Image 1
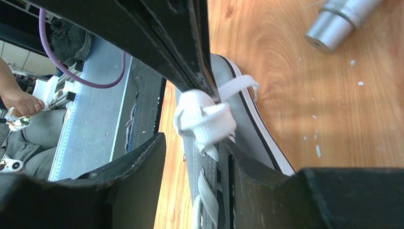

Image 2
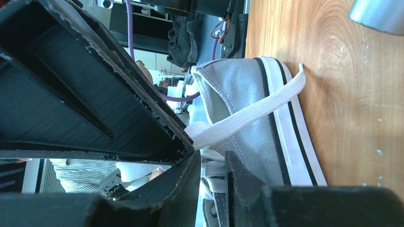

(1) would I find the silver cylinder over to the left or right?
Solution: right
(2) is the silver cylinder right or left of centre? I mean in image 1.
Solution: right
